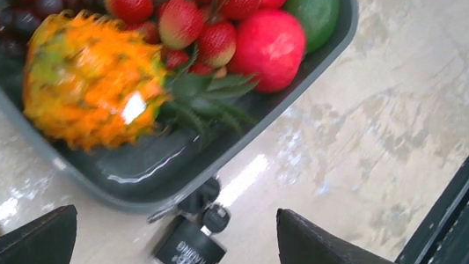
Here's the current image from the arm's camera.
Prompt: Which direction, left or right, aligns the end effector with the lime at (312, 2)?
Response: Right.

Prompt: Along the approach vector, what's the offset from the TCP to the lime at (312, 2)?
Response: 266 mm.

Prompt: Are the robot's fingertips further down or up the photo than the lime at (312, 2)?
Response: Down.

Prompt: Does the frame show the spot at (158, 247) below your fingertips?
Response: Yes.

